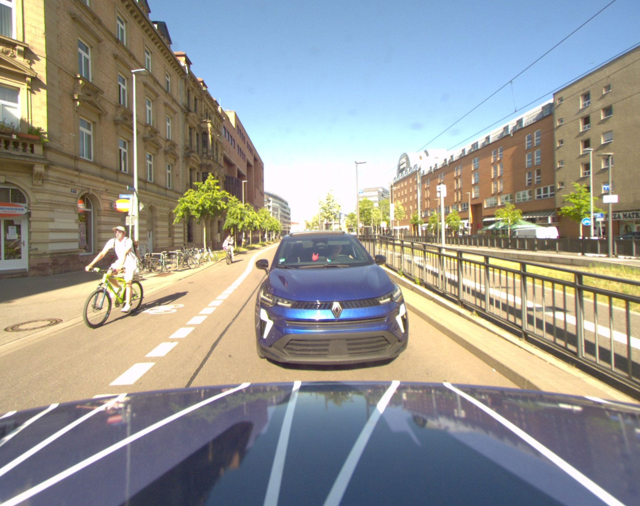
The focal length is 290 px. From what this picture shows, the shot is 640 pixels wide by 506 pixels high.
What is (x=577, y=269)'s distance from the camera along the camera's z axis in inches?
487

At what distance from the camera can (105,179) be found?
47.1 ft

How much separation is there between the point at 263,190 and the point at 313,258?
71.6 m

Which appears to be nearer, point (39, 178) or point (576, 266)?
point (39, 178)

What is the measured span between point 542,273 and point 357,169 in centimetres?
844

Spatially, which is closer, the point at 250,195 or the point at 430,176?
the point at 250,195

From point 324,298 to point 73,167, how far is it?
1523 centimetres

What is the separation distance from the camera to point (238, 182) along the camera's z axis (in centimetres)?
4016

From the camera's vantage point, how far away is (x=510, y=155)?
161 ft

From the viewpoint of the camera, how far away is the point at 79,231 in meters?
13.4

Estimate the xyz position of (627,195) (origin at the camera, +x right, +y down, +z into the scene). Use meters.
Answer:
(31.30, -6.01, 32.20)

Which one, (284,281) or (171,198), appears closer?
(284,281)

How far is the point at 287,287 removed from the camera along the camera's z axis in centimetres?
353

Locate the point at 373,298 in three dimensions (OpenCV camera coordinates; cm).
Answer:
(56, 49, 326)

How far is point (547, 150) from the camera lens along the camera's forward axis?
139 feet

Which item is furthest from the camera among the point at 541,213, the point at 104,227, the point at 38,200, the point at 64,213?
the point at 541,213

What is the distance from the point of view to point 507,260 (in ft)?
56.5

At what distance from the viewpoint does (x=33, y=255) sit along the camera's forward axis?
35.1ft

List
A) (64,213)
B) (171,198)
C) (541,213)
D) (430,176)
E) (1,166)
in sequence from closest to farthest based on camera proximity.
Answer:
(1,166) < (64,213) < (171,198) < (541,213) < (430,176)

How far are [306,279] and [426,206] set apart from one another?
84.3 m

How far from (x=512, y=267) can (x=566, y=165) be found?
36338 mm

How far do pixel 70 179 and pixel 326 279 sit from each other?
14474 mm

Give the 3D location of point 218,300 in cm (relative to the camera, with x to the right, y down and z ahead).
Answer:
(-276, 126, 769)
